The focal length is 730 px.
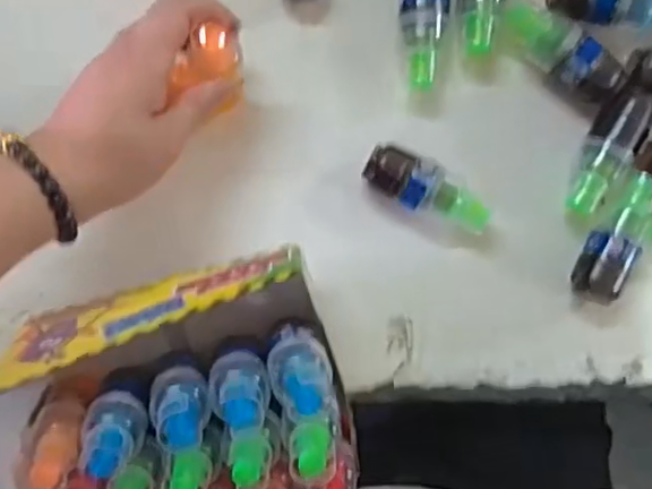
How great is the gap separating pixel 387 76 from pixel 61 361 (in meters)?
0.252

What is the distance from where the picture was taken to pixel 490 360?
1.454 feet

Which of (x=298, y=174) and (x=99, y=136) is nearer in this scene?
(x=99, y=136)

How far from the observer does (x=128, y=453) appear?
1.184ft

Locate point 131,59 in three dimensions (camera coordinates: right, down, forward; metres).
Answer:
(-0.093, -0.089, 0.346)

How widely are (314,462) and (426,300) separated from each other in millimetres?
129

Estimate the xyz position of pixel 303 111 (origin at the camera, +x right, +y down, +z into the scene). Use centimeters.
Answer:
(-1.4, -8.2, 45.0)

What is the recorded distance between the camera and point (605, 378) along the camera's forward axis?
1.454 feet

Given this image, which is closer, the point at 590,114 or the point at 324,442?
the point at 324,442

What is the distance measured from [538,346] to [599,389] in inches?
1.79

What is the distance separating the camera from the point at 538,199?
1.461ft

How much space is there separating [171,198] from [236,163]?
0.045 m

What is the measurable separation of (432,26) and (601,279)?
176mm

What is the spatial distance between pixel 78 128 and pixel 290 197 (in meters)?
0.150

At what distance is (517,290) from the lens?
0.446 m

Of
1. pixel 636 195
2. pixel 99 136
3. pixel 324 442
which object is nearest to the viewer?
pixel 99 136

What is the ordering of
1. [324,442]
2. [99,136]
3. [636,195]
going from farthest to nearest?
[636,195] → [324,442] → [99,136]

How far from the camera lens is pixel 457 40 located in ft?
1.460

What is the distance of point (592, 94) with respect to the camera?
1.431 ft

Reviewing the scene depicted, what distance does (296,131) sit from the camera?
45.0 cm

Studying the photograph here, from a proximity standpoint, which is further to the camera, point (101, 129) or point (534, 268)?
point (534, 268)

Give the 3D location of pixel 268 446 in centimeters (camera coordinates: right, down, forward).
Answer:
(-2.9, 10.4, 37.3)

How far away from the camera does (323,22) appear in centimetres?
45.0
